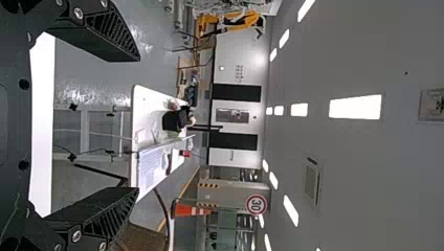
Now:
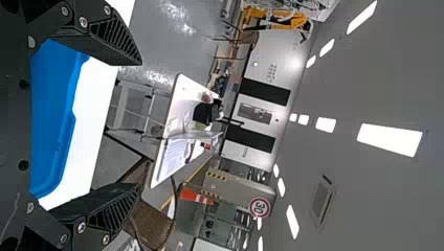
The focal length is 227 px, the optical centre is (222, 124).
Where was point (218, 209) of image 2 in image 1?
[218, 218]
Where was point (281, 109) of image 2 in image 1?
[256, 106]
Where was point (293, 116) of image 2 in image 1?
[269, 110]
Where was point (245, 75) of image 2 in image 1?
[214, 81]
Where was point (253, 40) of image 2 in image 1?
[212, 44]
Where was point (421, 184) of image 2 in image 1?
[391, 142]
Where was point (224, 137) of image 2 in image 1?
[208, 145]
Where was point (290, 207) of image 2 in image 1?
[286, 197]
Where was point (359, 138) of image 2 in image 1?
[331, 114]
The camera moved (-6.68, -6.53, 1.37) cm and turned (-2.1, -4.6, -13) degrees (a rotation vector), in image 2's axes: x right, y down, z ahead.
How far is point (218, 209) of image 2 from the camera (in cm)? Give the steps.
Same point in image 1: (218, 218)
Lens distortion: small
Without the rotation = (218, 218) rotated by (2.1, 4.6, 13) degrees = (216, 207)
Disparity in x = 216 − 218 = -2 px, too small to triangulate
Depth ≈ 971.9 cm
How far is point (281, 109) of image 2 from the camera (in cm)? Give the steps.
Same point in image 1: (256, 106)
Lens distortion: small
Without the rotation = (256, 106) rotated by (2.1, 4.6, 13) degrees = (279, 108)
Disparity in x = 279 − 281 = -2 px, too small to triangulate
Depth ≈ 972.5 cm
